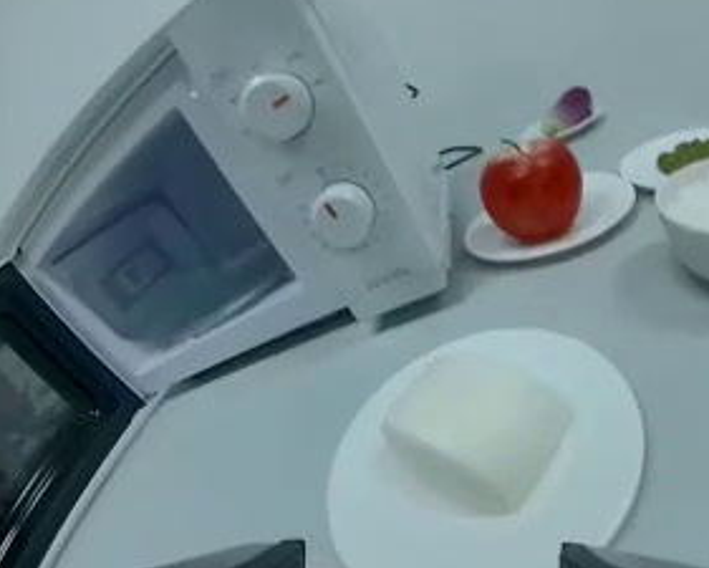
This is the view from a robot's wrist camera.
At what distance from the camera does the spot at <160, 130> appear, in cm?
30.0
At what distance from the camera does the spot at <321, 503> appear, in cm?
19.0
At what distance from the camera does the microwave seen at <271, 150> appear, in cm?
25.2
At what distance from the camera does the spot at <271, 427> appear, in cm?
28.1
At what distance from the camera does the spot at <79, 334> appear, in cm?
42.4
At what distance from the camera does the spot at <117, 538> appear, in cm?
27.6
